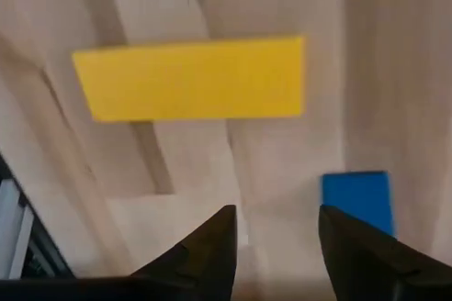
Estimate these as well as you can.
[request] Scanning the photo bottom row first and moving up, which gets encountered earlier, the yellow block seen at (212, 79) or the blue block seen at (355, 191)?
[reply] the blue block
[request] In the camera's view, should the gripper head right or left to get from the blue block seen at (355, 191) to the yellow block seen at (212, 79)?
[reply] left
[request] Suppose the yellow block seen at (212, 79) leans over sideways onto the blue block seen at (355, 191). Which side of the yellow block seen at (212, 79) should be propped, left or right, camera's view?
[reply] right
